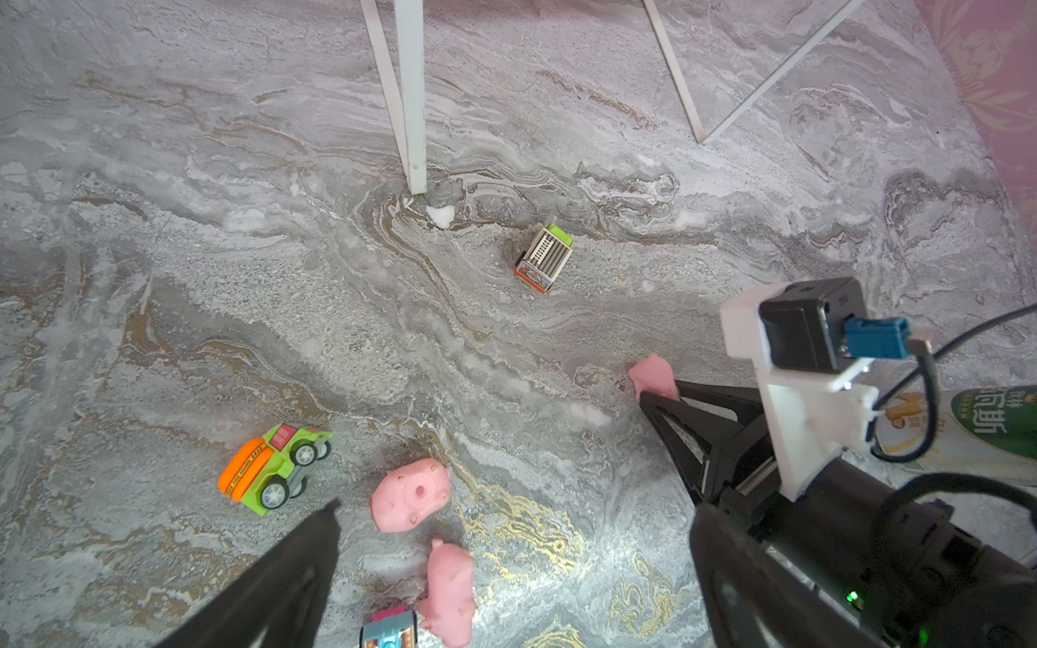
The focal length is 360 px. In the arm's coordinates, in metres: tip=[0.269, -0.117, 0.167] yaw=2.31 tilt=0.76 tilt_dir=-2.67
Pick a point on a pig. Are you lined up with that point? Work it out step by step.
Pig: at (412, 493)
Where the gripper would land if it went straight down: (455, 462)
Gap right in the image: about -0.026 m
Gap up in the image: about -0.013 m
Image right, in the arm's axes = (cos(yaw), sin(yaw)) = (cos(2.31), sin(2.31)) = (-0.674, 0.739)
Image up, in the arm's axes = (-sin(yaw), cos(yaw)) = (-0.739, -0.674)
Move = gap right * image right + gap up * image up = -0.026 * (-0.674, 0.739) + (-0.013) * (-0.739, -0.674) = (0.027, -0.010) m
New position = tip + move = (0.269, -0.117) + (0.027, -0.010) = (0.296, -0.127) m
Length of the move = sqrt(0.027^2 + (-0.010)^2) = 0.029 m
Lined up (within 0.02 m)? 0.029 >= 0.02, so no
